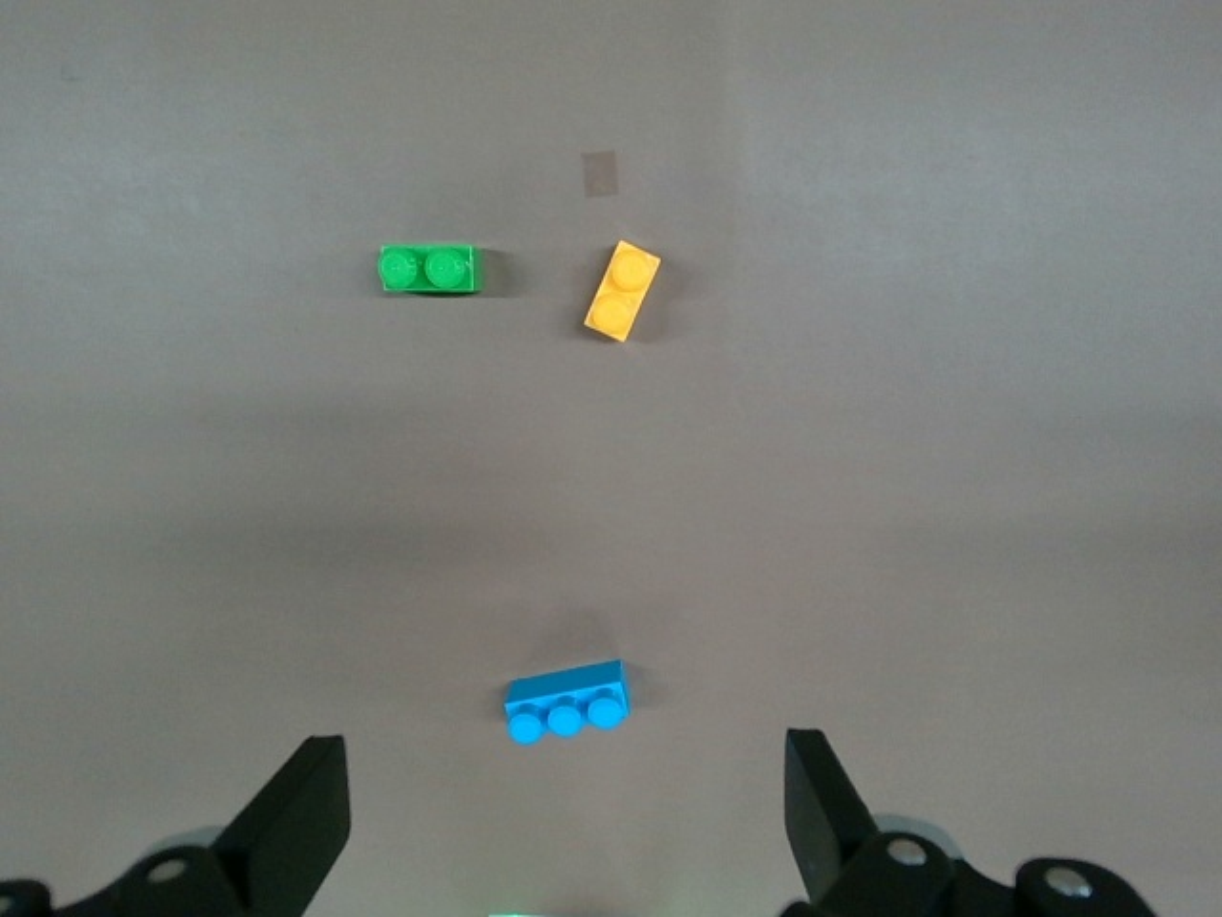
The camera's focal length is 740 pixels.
Query: Picture a shutter sliding up over the image from the bottom. Which gets covered first: the green brick at (409,268) or the block at (558,702)?
Result: the block
Query: In the picture, is moving to the green brick at (409,268) from the centre a move towards or away from the left edge?
Result: towards
Query: Which half, top or bottom, does the green brick at (409,268) occupy after the frame is given a three-quarter turn clockwise?
Result: bottom
